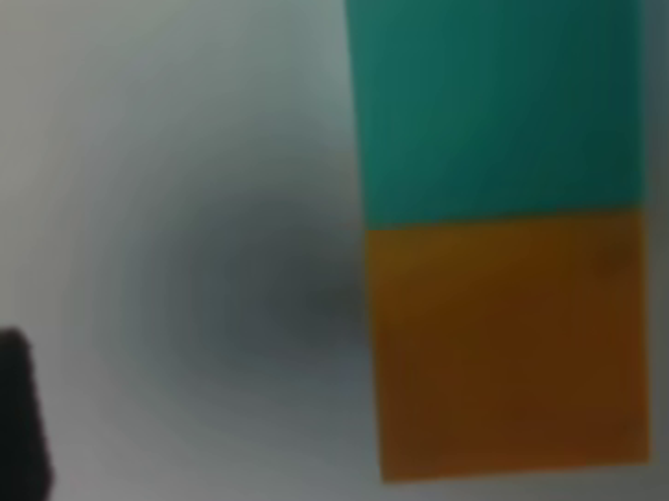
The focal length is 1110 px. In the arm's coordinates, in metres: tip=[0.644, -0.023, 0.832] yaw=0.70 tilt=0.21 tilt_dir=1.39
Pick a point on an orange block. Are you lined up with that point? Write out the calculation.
Orange block: at (509, 336)
Going straight down, the gripper lands at: (419, 231)
Error right in the picture: about 0.013 m
Error up in the picture: about -0.017 m
Picture right, in the arm's axes = (cos(yaw), sin(yaw)) = (cos(0.70), sin(0.70)) = (0.765, 0.644)
Picture up, in the arm's axes = (-sin(yaw), cos(yaw)) = (-0.644, 0.765)
Move = error right * picture right + error up * picture up = 0.013 * (0.765, 0.644) + (-0.017) * (-0.644, 0.765) = (0.021, -0.005) m
Target = tip + move = (0.644, -0.023) + (0.021, -0.005) = (0.665, -0.028) m
Length of the move = sqrt(0.021^2 + (-0.005)^2) = 0.022 m
Lined up (within 0.02 m)? 0.022 >= 0.02, so no
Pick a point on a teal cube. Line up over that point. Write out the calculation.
Teal cube: at (494, 13)
Going straight down, the gripper lands at: (419, 231)
Error right in the picture: about 0.011 m
Error up in the picture: about 0.031 m
Picture right, in the arm's axes = (cos(yaw), sin(yaw)) = (cos(0.70), sin(0.70)) = (0.765, 0.644)
Picture up, in the arm's axes = (-sin(yaw), cos(yaw)) = (-0.644, 0.765)
Move = error right * picture right + error up * picture up = 0.011 * (0.765, 0.644) + 0.031 * (-0.644, 0.765) = (-0.012, 0.031) m
Target = tip + move = (0.644, -0.023) + (-0.012, 0.031) = (0.632, 0.008) m
Length of the move = sqrt((-0.012)^2 + 0.031^2) = 0.033 m
Lined up before the move (within 0.02 m)? 0.033 >= 0.02, so no
